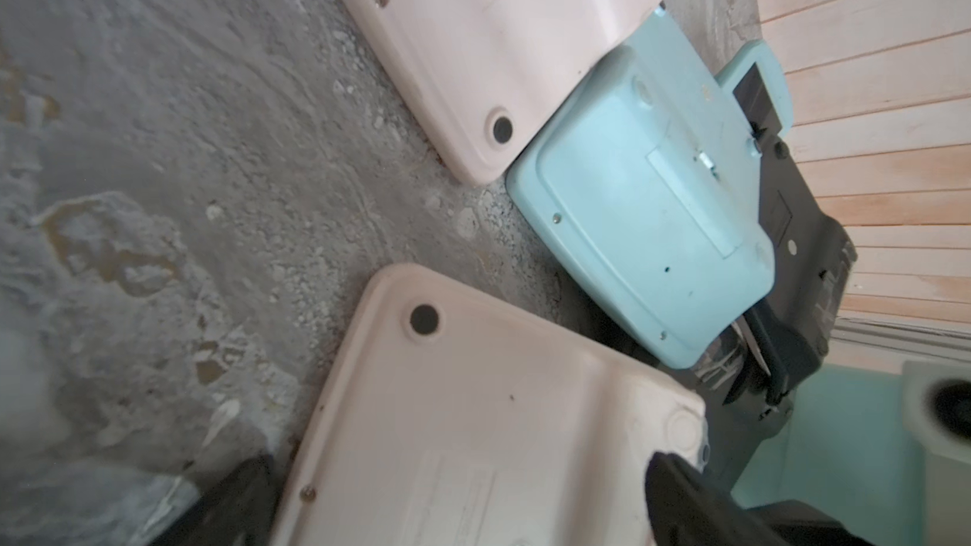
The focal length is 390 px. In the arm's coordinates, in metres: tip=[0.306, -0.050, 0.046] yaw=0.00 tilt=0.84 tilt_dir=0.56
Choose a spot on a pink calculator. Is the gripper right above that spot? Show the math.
Pink calculator: pixel (456, 435)
Where the gripper would land: (433, 452)
Offset right in the picture ~ 0.006 m
Offset up in the picture ~ 0.002 m
Picture right, in the arm's axes = (cos(yaw), sin(yaw)) = (cos(0.00), sin(0.00)) = (1.000, 0.000)
Picture up, in the arm's axes = (-sin(yaw), cos(yaw)) = (0.000, 1.000)
Move = offset right * picture right + offset up * picture up = 0.006 * (1.000, 0.000) + 0.002 * (0.000, 1.000) = (0.006, 0.002) m
New position = tip + move = (0.306, -0.050) + (0.006, 0.002) = (0.312, -0.048) m
Distance to move = sqrt(0.006**2 + 0.002**2) = 0.006 m
Lined up (within 0.02 m)? 0.006 < 0.02, so yes
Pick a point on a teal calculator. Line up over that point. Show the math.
Teal calculator: pixel (639, 229)
Where the gripper would land: (433, 452)
Offset right in the picture ~ 0.088 m
Offset up in the picture ~ 0.053 m
Picture right, in the arm's axes = (cos(yaw), sin(yaw)) = (cos(0.00), sin(0.00)) = (1.000, 0.000)
Picture up, in the arm's axes = (-sin(yaw), cos(yaw)) = (0.000, 1.000)
Move = offset right * picture right + offset up * picture up = 0.088 * (1.000, 0.000) + 0.053 * (0.000, 1.000) = (0.088, 0.053) m
New position = tip + move = (0.306, -0.050) + (0.088, 0.053) = (0.394, 0.003) m
Distance to move = sqrt(0.088**2 + 0.053**2) = 0.103 m
Lined up already (within 0.02 m)? 0.103 >= 0.02, so no
